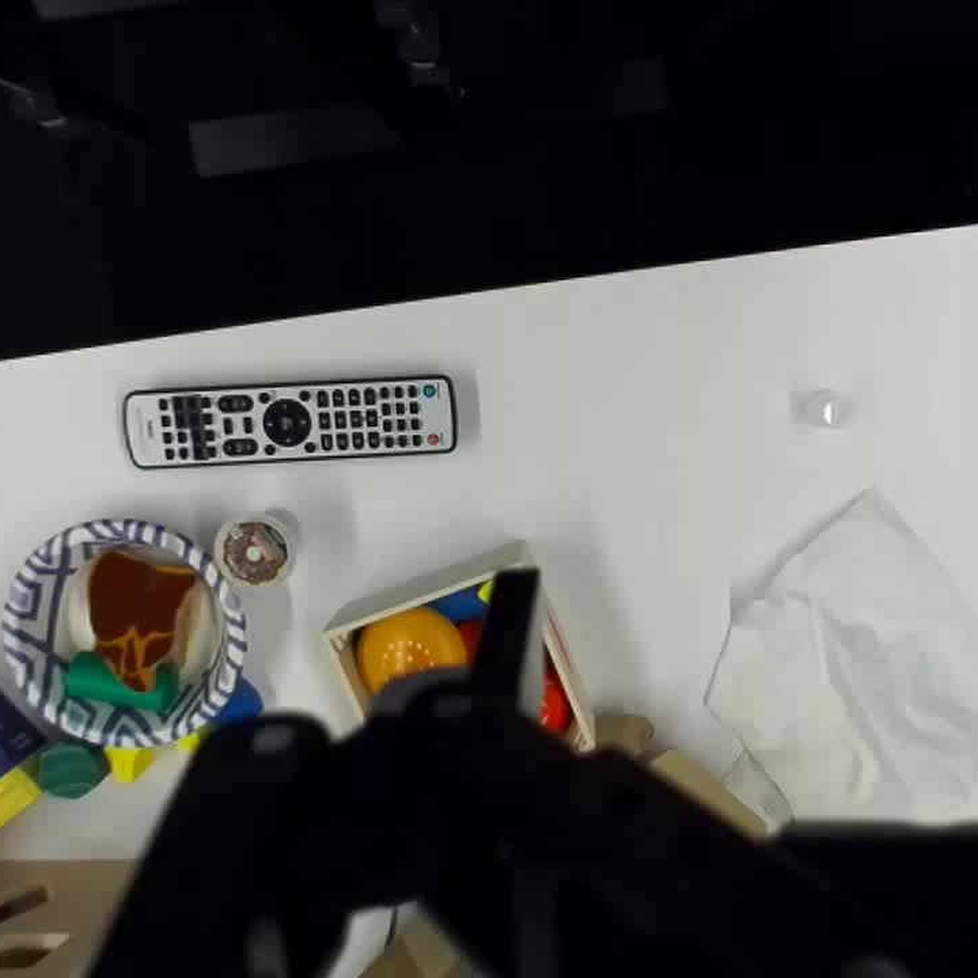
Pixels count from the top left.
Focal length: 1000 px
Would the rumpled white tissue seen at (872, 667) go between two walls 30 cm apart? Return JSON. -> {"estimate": true}
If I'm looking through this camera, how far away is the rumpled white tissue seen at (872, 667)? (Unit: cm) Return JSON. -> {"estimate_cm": 70.8}
